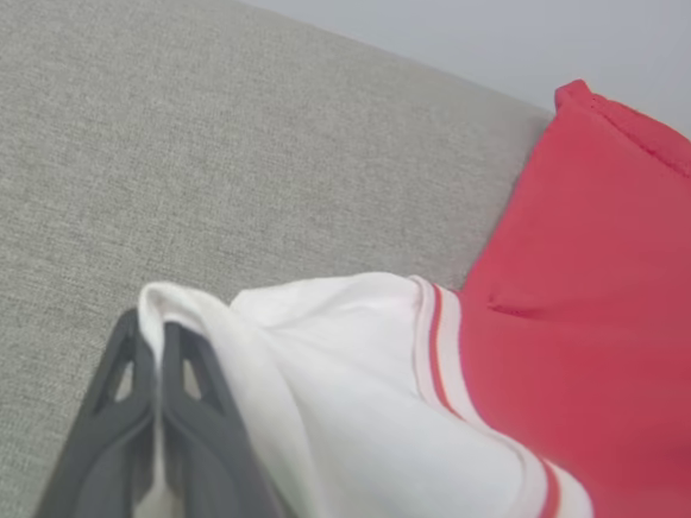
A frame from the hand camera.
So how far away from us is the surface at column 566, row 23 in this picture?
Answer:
24.0 inches
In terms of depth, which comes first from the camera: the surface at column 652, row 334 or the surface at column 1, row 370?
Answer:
the surface at column 1, row 370
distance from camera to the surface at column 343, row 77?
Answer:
13.7 inches
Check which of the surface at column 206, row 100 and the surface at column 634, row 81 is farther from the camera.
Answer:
the surface at column 634, row 81
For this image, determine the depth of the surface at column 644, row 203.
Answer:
13.2 inches
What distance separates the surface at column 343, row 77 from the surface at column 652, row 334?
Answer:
7.8 inches
